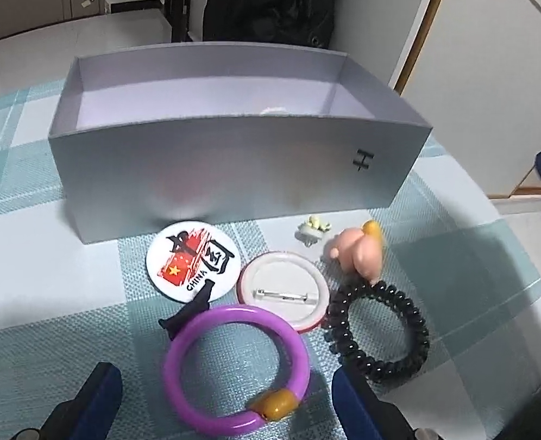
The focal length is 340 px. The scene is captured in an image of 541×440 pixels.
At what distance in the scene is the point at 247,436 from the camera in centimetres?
10.3

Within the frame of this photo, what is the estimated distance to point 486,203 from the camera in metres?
0.249

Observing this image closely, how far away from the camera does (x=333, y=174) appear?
0.168 meters

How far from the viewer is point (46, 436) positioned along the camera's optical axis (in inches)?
2.16

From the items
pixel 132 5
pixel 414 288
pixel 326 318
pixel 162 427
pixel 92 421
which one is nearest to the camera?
pixel 92 421

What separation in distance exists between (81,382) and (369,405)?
103mm

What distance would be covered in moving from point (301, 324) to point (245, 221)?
0.063 m

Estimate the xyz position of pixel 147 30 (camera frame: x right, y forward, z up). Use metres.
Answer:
(-0.633, 1.595, 1.109)

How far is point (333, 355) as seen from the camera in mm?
133

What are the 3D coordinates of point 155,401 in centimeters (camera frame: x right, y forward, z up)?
(-4.1, 10.4, -6.6)

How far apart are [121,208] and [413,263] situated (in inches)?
6.16

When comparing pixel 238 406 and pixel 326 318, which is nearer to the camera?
pixel 238 406

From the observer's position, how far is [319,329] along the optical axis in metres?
0.140

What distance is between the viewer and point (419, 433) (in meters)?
0.068

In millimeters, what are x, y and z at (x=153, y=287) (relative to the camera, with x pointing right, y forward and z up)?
(-51, 137, -28)

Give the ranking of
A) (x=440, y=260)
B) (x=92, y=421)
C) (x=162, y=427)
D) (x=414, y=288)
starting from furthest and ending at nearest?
1. (x=440, y=260)
2. (x=414, y=288)
3. (x=162, y=427)
4. (x=92, y=421)

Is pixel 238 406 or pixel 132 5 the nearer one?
pixel 238 406

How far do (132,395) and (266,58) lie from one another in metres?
0.208

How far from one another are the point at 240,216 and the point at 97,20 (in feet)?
7.686

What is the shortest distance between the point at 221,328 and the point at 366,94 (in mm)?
176

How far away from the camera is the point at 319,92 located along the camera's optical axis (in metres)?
0.239

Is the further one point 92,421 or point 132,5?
point 132,5

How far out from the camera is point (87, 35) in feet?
4.940
